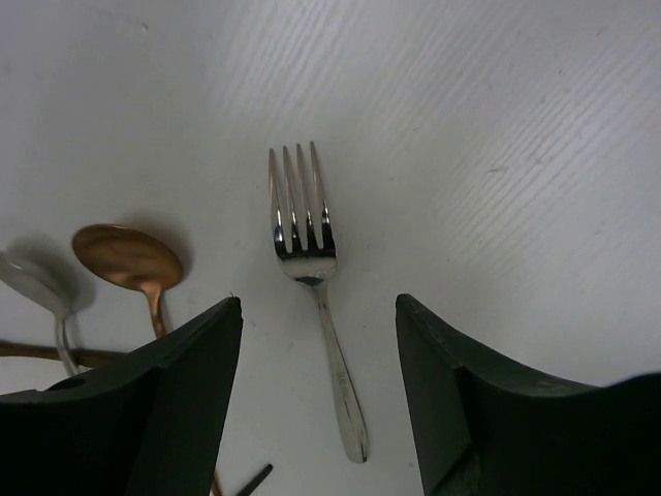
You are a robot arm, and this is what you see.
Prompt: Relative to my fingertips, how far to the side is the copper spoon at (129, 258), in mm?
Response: Left by 90 mm.

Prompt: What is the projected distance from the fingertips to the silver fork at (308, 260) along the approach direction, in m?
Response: 0.033 m.

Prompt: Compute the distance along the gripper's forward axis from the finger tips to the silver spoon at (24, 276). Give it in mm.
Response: 37 mm.

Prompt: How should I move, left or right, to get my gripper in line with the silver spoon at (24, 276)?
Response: Left.

